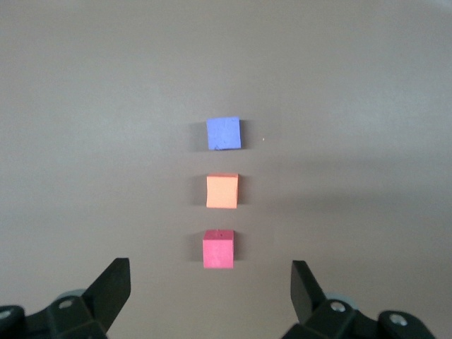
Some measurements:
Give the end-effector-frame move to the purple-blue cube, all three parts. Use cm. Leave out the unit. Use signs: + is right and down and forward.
0.1, -11.1, 36.5

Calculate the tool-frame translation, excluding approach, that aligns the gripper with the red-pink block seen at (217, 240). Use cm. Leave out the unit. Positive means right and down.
-1.2, 10.5

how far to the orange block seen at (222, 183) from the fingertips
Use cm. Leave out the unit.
36.1

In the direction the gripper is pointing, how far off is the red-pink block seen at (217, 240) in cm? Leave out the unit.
37.1

